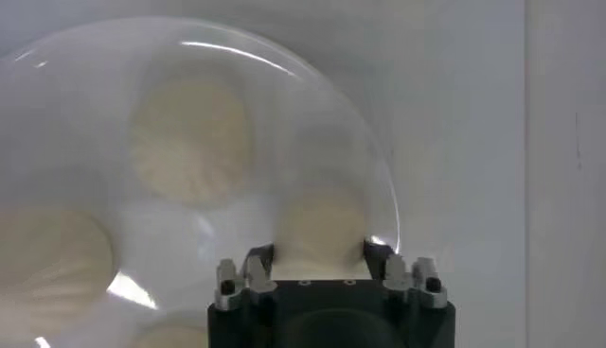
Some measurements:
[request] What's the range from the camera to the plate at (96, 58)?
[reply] 0.190 m.
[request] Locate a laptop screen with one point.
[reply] Laptop screen not visible.
